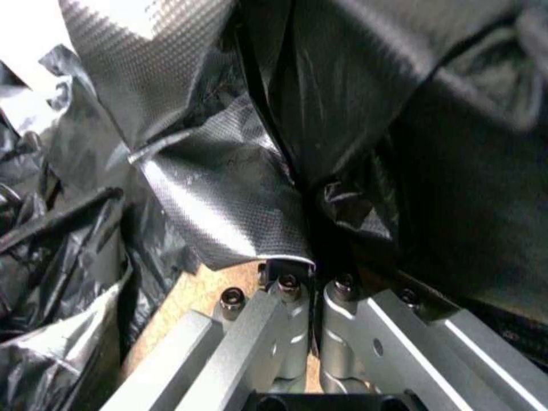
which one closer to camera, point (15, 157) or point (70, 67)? point (15, 157)
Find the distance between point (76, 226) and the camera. ~32.7 centimetres
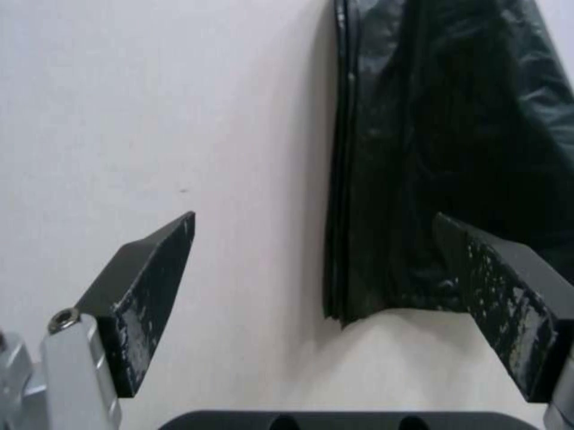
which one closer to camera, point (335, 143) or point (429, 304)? point (335, 143)
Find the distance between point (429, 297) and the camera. ~37.7 centimetres
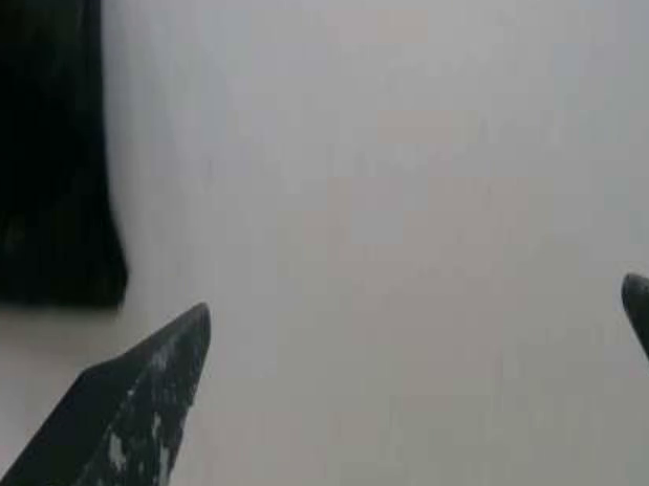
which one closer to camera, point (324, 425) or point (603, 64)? point (603, 64)
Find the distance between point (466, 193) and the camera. ~42.0 centimetres
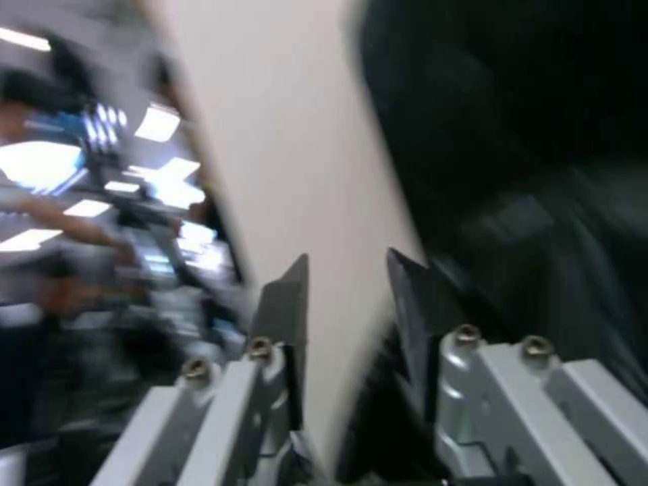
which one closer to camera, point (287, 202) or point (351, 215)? point (351, 215)
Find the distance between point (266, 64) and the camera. ~56.1 centimetres
